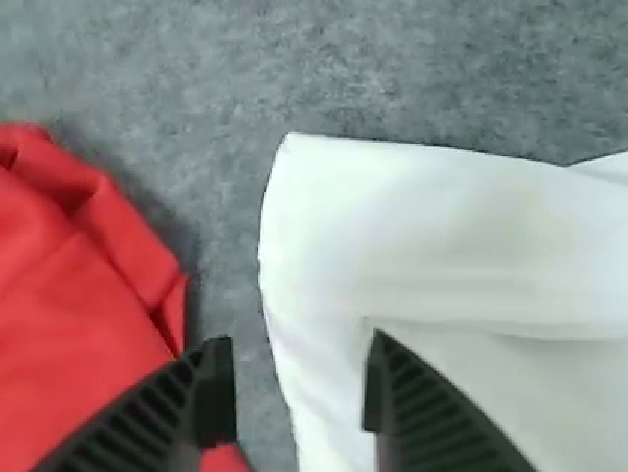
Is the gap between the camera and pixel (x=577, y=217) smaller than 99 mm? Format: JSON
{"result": false}
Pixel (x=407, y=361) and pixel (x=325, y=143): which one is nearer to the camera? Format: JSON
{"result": "pixel (x=407, y=361)"}
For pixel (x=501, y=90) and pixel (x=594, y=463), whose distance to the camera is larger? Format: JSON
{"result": "pixel (x=501, y=90)"}
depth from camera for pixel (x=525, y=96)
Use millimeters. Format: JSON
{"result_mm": 235}
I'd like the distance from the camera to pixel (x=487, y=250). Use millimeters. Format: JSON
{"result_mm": 220}
